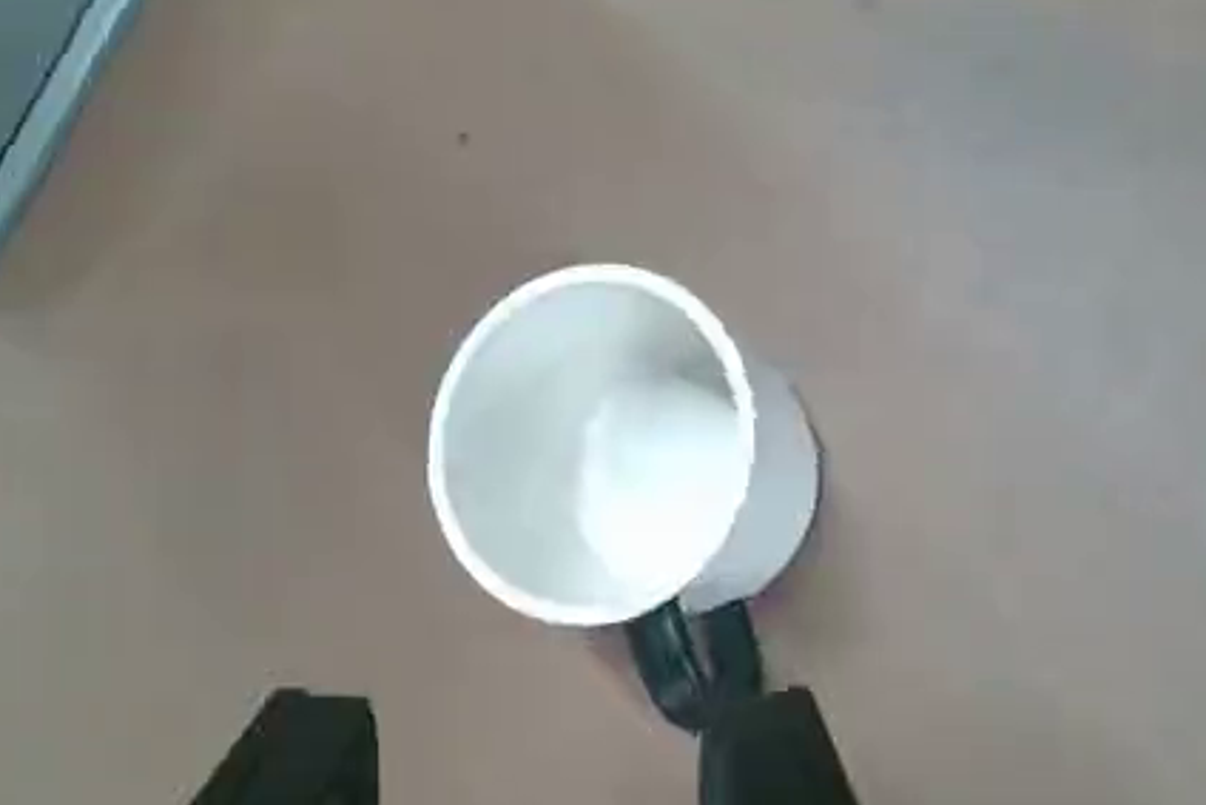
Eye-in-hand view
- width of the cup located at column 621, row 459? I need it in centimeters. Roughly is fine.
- 11 cm
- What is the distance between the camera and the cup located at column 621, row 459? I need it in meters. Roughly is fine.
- 0.38 m
